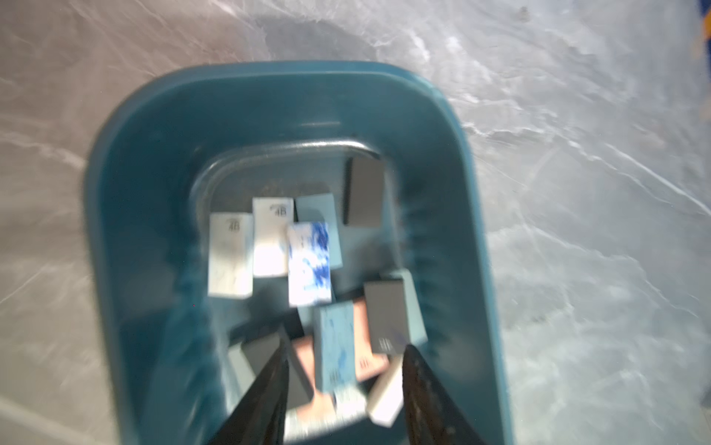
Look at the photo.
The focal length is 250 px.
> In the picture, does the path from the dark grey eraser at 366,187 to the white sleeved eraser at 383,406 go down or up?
down
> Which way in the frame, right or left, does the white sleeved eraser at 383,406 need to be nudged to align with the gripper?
left
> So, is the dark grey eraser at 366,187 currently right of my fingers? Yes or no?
Yes
